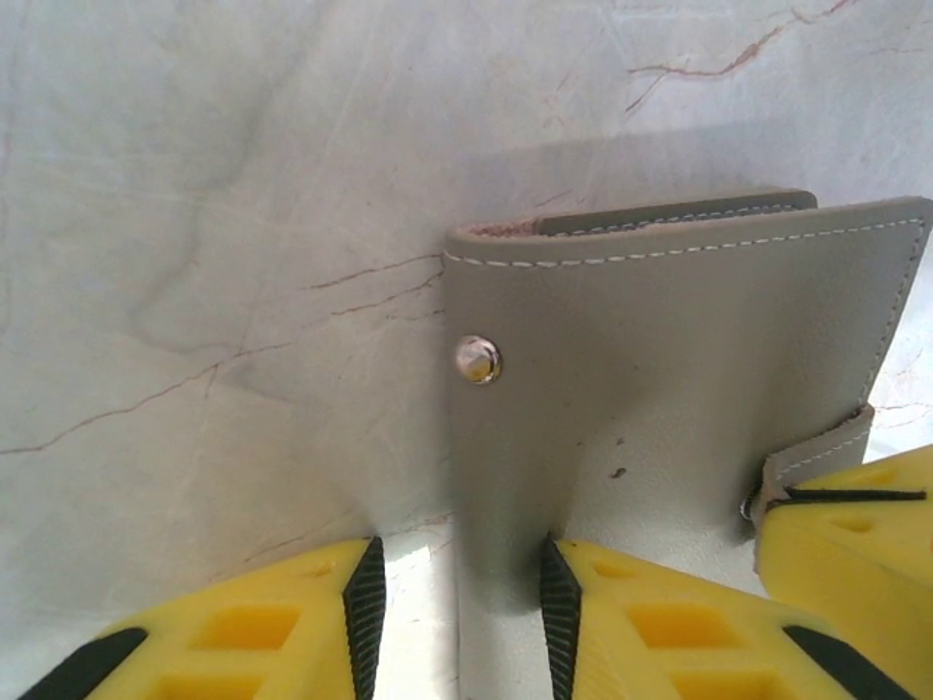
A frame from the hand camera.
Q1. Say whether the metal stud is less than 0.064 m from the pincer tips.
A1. yep

